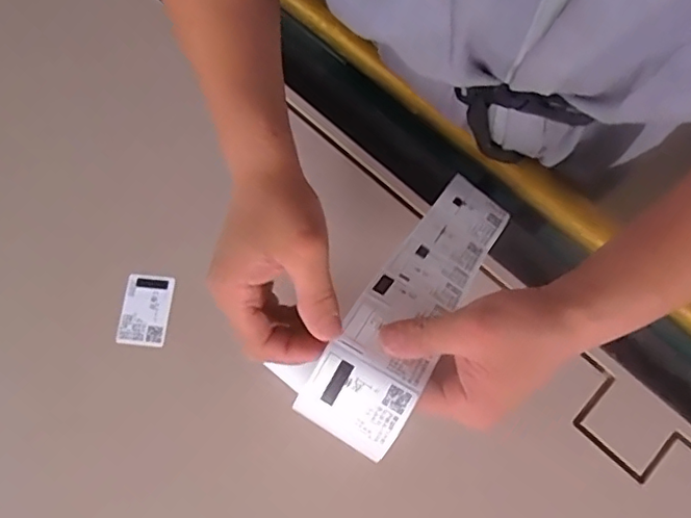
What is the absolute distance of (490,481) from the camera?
80.4 centimetres

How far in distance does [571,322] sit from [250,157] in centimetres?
21.0

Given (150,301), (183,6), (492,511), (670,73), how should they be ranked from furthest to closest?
(492,511), (150,301), (183,6), (670,73)

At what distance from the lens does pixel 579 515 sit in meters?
0.75

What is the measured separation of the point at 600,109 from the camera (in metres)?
0.37

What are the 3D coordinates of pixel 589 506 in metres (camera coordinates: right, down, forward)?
(0.303, 0.307, 0.751)

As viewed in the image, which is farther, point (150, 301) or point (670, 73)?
point (150, 301)

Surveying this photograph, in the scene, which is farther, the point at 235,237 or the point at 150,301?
the point at 150,301

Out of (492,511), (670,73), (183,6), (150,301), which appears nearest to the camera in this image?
(670,73)

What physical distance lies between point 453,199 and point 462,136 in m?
0.15

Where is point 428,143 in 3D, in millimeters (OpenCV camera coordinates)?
(90, -127, 655)

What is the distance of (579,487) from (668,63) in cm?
61.2

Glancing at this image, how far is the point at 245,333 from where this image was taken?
34.6 centimetres

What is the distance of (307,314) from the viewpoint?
347 millimetres

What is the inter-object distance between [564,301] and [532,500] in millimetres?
524

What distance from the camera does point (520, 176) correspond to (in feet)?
1.93

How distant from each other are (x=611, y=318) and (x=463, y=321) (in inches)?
3.39

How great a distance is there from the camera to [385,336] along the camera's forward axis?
35.6cm

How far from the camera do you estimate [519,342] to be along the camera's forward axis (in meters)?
0.34

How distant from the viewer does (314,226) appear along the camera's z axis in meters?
0.34

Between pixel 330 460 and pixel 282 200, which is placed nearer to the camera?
pixel 282 200

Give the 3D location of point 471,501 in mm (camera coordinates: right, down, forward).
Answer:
(166, 321, 793)

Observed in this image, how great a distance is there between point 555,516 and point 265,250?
2.008ft
